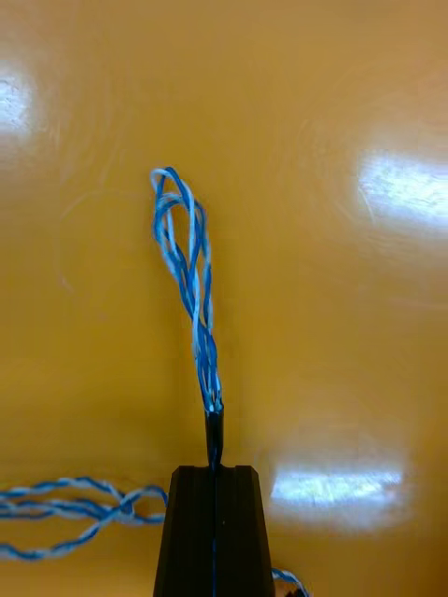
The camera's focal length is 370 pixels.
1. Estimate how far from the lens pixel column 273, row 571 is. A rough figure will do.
0.12 m.
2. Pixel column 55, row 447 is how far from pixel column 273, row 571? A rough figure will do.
0.08 m.
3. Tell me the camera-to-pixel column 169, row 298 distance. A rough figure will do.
0.10 m.
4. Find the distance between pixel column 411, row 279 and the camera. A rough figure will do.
0.10 m.
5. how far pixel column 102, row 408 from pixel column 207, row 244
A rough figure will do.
0.06 m.
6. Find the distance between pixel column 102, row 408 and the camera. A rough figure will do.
0.11 m.
